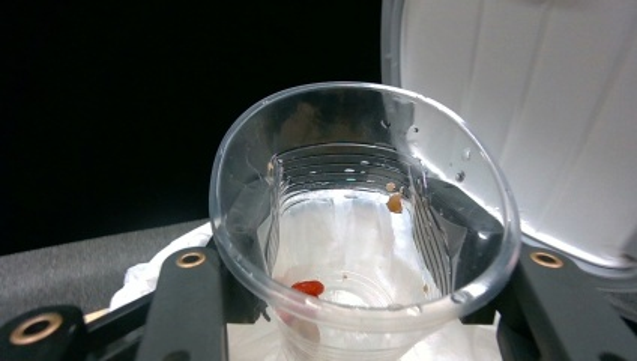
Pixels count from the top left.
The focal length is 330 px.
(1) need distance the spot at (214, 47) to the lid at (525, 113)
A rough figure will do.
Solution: 90 cm.
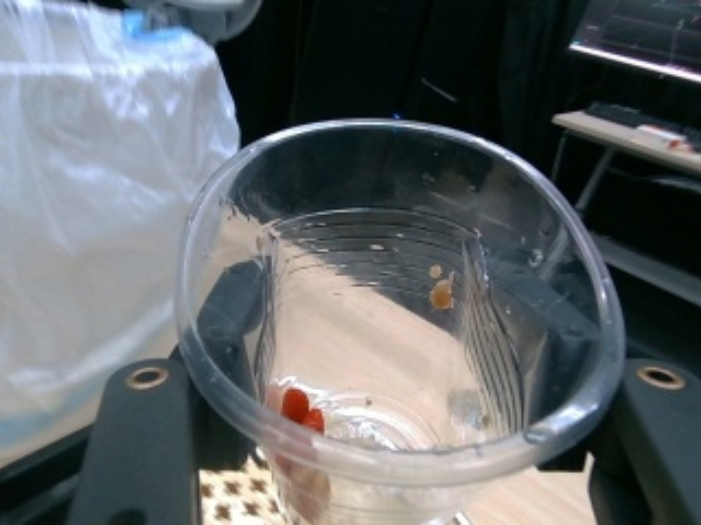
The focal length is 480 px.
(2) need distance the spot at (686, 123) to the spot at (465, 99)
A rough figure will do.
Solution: 76 cm.
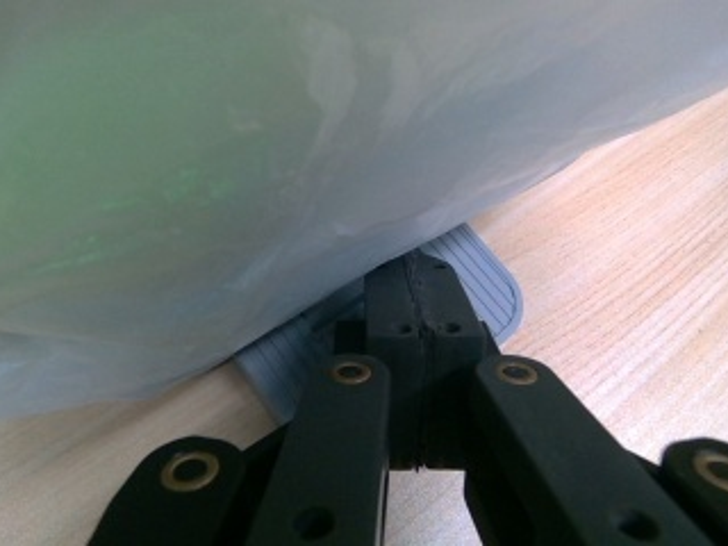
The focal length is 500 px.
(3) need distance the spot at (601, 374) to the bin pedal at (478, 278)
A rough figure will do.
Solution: 5 cm.
